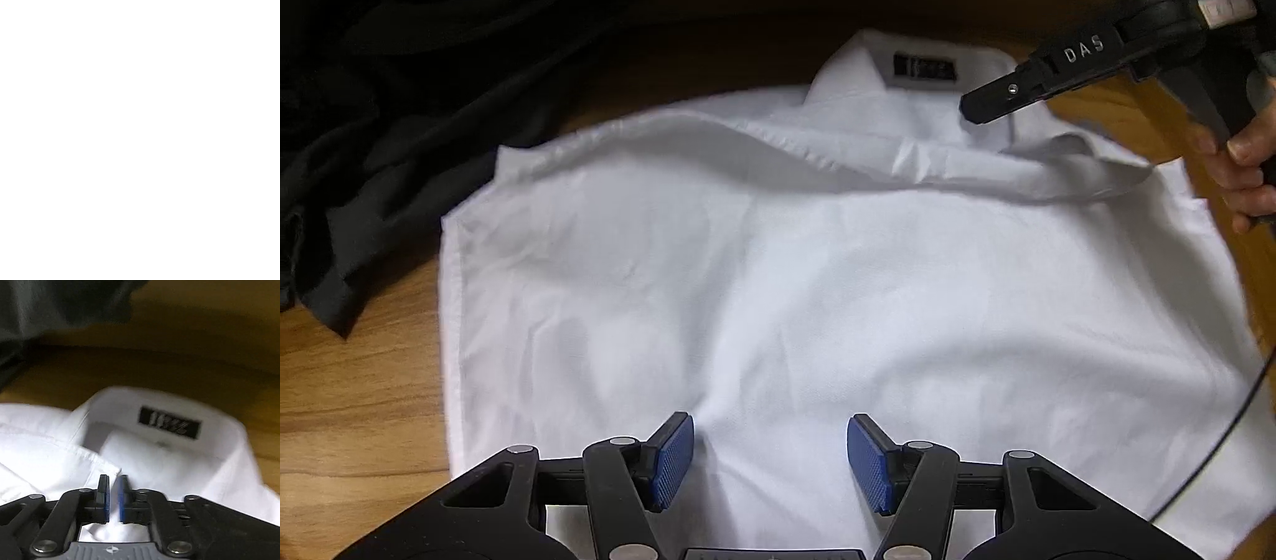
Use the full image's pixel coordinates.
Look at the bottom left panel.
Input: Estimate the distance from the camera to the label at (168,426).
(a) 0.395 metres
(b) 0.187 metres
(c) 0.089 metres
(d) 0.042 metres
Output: (b) 0.187 metres
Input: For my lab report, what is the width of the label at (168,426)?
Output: 0.016 metres
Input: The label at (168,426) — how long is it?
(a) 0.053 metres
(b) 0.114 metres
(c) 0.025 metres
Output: (a) 0.053 metres
